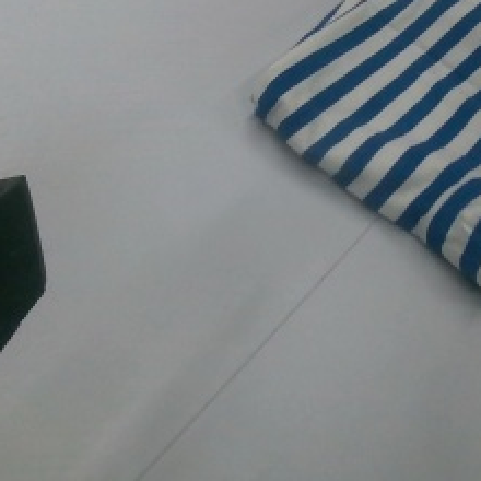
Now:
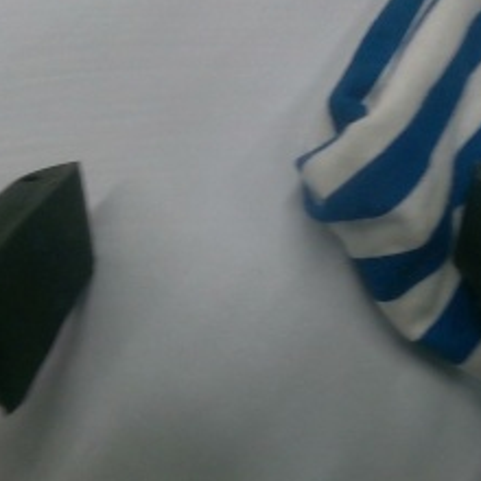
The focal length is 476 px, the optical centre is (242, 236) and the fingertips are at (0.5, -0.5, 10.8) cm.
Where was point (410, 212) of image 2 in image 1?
[287, 100]
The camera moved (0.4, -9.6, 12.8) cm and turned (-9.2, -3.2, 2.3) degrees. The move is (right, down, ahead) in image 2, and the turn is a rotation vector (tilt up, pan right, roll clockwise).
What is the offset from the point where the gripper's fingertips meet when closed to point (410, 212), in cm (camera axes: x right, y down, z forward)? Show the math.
Match in image 1: (287, 100)
Lens distortion: small
With the camera's turn undone = (287, 100) rotated by (9.2, 3.2, -2.3) degrees = (310, 9)
Shift in y = 9 − 212 = -203 px
Pixels from centre = 9 − 236 = -227 px
Depth = (focal length × move down − pixels from centre × move ahead) ÷ shift = (476 × (-9.6) − (-227) × 12.8) ÷ (-203) = (-4569.6 − (-2905.6)) ÷ (-203) = -1664 ÷ (-203) = 8.2 cm
Right of the camera = (x − centre x) × depth ÷ focal length = (410 − 242) × 8.2 ÷ 476 = 2.9 cm
Down from the camera = (y − centre y) × depth ÷ focal length = (212 − 236) × 8.2 ÷ 476 = -0.4 cm
Offset = (right, down, depth) − fingertips = (2.9, -0.4, 8.2) − (0.5, -0.5, 10.8) = (2.4, 0.1, -2.6) cm
Between the fingers? maybe
